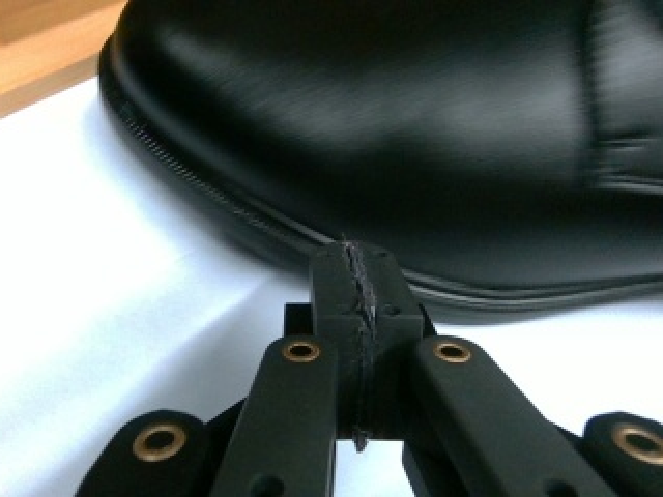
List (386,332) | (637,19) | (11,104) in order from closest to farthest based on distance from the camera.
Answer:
1. (386,332)
2. (637,19)
3. (11,104)

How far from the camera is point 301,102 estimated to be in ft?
0.403

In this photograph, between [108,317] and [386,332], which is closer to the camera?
[386,332]

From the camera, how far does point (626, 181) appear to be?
12.5 cm

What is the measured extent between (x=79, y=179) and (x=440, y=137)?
0.389ft

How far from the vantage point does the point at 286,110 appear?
0.403 ft

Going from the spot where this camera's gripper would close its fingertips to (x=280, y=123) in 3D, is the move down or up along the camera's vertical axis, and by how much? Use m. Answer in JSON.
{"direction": "up", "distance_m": 0.042}

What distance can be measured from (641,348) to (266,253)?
0.440 ft

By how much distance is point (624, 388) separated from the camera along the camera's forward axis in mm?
153

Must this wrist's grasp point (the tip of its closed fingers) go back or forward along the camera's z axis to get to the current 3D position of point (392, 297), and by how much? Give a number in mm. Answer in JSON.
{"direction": "back", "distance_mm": 33}

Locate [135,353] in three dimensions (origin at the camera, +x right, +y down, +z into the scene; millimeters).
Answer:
(-58, 31, 130)

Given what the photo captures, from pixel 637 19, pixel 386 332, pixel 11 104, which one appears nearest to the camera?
pixel 386 332

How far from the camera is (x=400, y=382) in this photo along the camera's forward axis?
0.256 ft

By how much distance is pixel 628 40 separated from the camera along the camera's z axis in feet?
0.384

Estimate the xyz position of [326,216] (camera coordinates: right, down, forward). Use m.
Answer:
(-0.002, -0.009, 0.120)

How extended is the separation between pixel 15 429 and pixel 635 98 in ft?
0.607

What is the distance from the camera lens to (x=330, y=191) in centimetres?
12.6

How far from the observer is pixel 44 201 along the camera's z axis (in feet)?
0.471

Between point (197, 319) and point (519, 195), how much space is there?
0.100m

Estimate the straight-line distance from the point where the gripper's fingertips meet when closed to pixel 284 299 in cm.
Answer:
3.8

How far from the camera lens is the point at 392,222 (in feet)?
0.410

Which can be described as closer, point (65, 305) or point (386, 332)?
point (386, 332)

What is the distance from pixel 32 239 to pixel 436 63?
133 millimetres

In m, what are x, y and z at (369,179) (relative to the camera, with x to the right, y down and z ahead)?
(0.010, -0.019, 0.125)

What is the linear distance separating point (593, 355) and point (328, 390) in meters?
0.131

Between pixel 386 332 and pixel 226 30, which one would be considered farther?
pixel 226 30

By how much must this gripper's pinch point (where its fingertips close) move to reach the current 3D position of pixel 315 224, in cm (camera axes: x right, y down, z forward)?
(-0.8, -1.4, 0.4)
